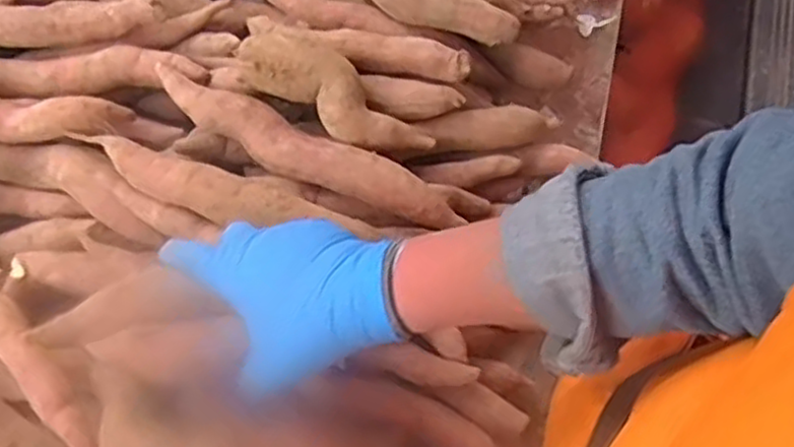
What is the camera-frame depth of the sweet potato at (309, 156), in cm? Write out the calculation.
Edge pixels: (163, 88), (462, 224)
Actual span parallel to the image plane ≈ 24.8 cm
Apparent span = √((462 − 163)² + (224 − 88)²) = 328 px
Focal length ≈ 740 px
Distance = focal length × actual span ÷ apparent span = 740 × 24.8 ÷ 328 = 56.0 cm
